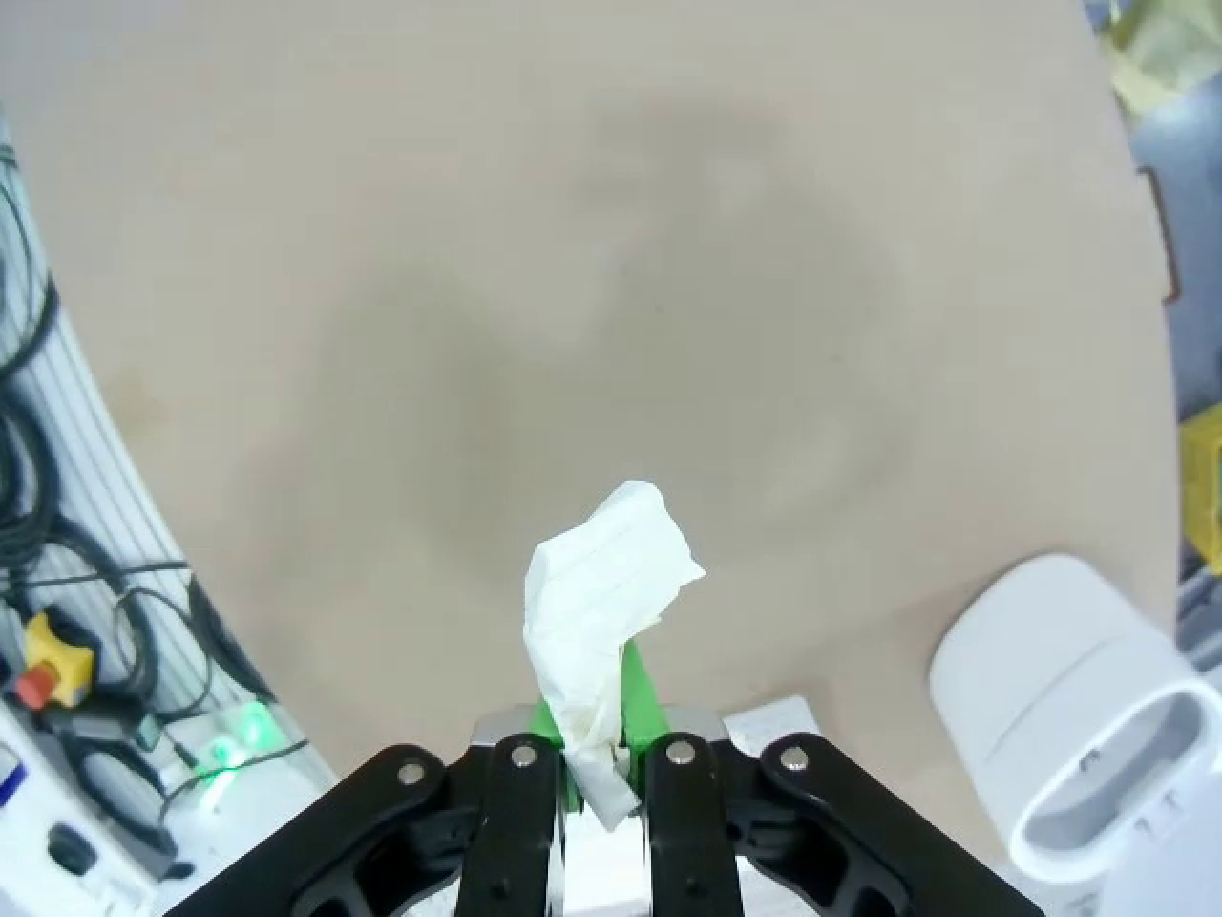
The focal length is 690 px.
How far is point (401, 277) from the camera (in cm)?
31.0
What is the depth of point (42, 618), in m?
0.54
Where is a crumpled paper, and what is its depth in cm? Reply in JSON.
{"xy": [606, 604], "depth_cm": 11.7}
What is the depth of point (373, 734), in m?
0.41
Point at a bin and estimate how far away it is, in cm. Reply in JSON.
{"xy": [1074, 711], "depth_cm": 25.5}
